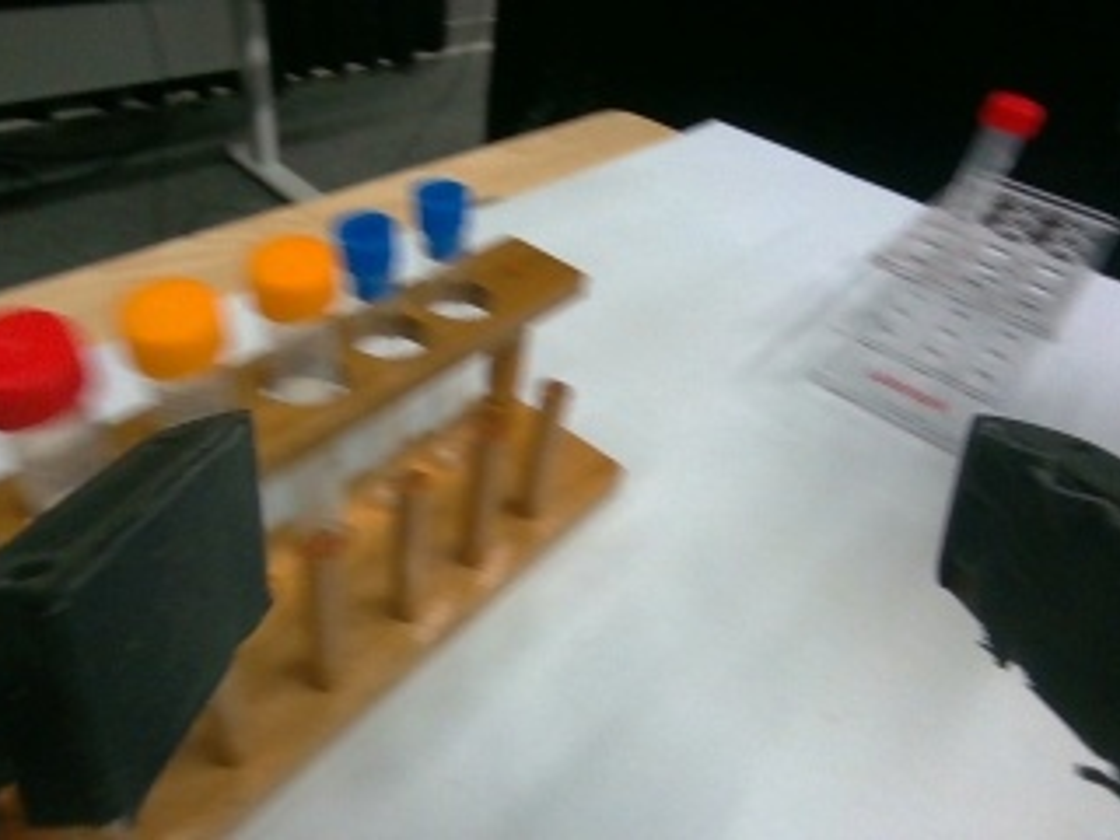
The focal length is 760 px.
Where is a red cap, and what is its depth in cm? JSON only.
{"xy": [19, 365], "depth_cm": 12.8}
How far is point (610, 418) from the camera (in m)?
0.34
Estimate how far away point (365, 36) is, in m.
2.35
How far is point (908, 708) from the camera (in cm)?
24.7
